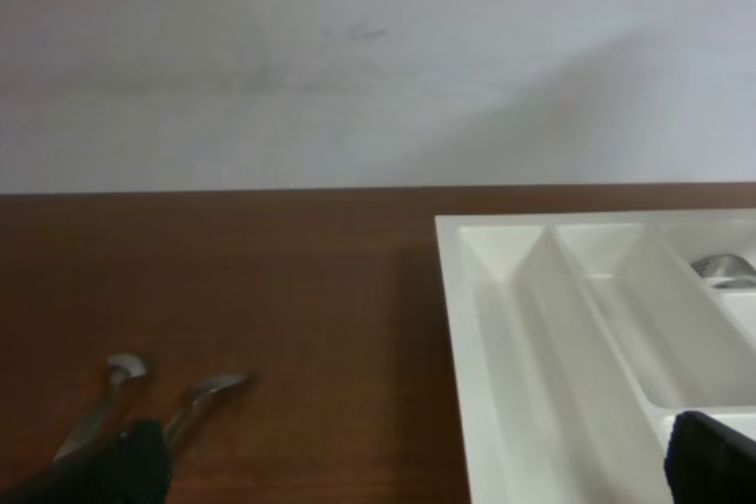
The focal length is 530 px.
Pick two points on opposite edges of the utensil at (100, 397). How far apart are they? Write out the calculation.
True size: about 7.3 cm
Opposite edges: (57, 451), (135, 355)
Size in the image = sqrt((135 - 57)^2 + (451 - 355)^2) = 124 px
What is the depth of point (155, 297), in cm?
43.0
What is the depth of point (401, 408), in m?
0.327
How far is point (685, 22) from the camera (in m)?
0.546
